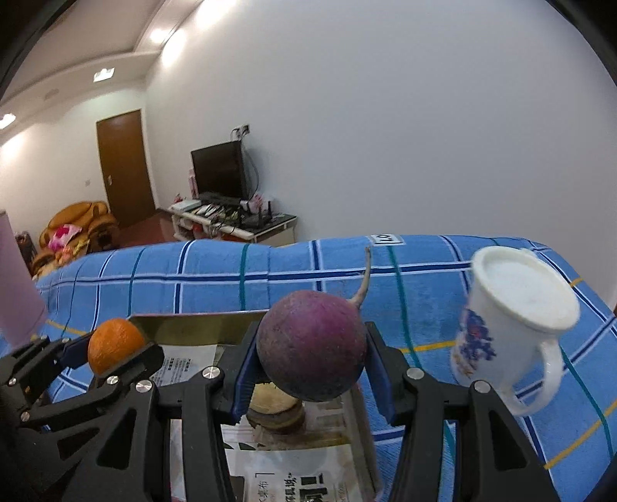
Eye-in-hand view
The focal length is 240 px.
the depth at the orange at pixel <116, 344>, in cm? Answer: 9.9
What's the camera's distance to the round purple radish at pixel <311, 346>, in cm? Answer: 8.2
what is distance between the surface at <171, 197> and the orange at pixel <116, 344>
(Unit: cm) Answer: 365.0
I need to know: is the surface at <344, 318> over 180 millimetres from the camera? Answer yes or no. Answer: no
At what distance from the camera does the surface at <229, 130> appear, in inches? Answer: 63.2
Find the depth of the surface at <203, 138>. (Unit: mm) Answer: 1875
